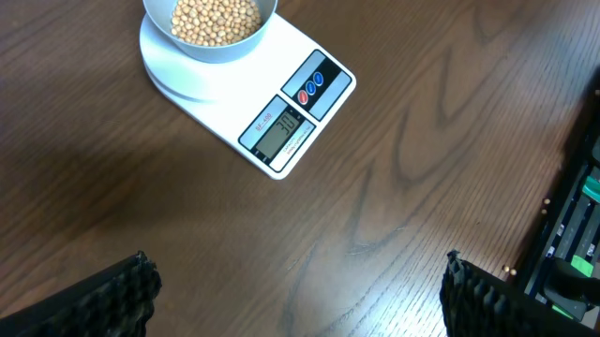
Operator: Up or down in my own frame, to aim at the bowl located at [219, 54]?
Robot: up
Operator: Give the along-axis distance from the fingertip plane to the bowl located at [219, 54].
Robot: approximately 22.3 centimetres
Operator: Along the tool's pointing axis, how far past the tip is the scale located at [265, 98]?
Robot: approximately 25.1 centimetres
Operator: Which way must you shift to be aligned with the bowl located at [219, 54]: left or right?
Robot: left
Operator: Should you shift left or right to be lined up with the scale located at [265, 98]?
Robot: left
